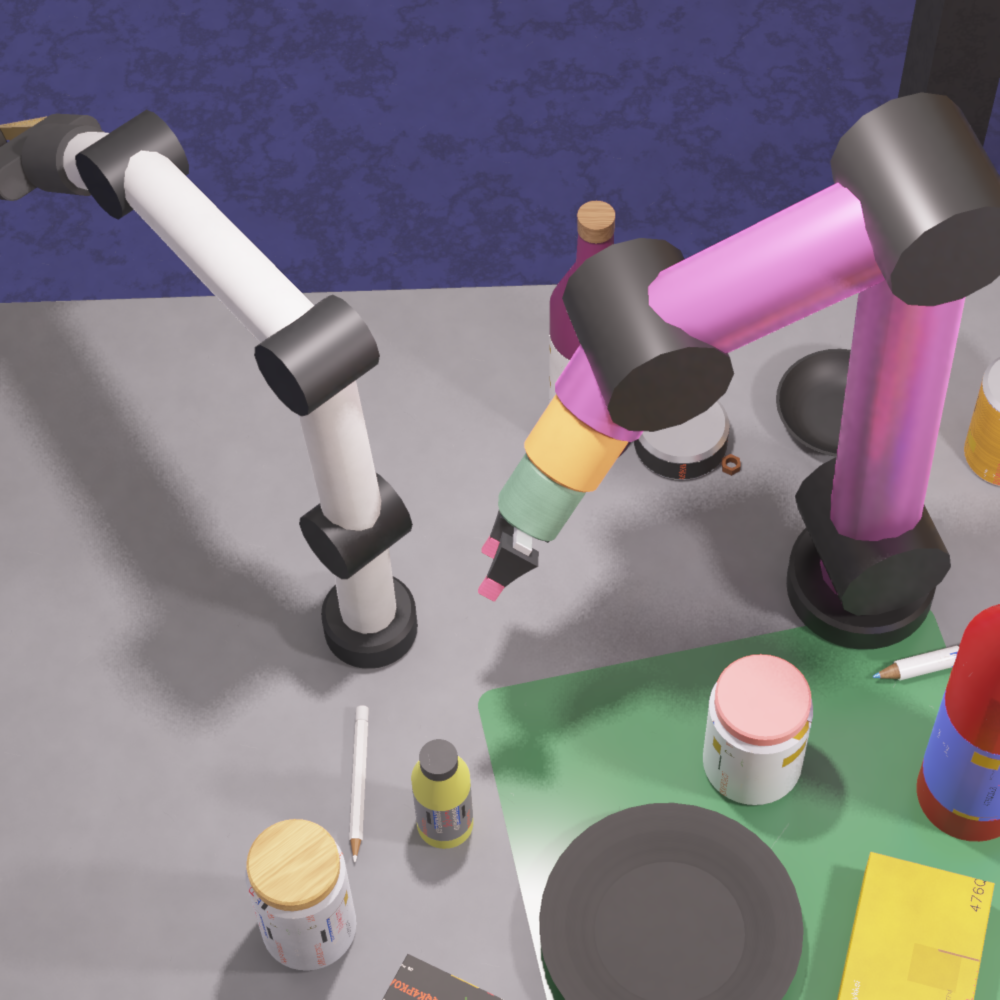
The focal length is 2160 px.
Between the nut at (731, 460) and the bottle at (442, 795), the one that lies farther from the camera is the nut.
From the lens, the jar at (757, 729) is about one hundred sixty-seven centimetres away.
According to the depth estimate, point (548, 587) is one hundred eighty-eight centimetres from the camera.
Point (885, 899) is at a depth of one hundred sixty-eight centimetres.
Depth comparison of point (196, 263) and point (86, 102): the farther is point (86, 102).
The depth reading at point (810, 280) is one hundred forty-six centimetres.
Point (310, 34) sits three hundred thirty-three centimetres from the camera.
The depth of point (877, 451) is one hundred sixty-four centimetres.
